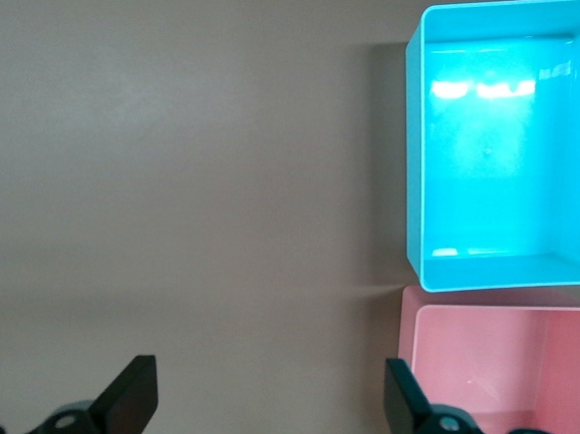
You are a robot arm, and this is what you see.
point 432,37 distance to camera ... 50.4 cm
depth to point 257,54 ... 52.9 cm
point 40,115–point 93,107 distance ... 7.8 cm
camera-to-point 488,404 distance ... 61.2 cm
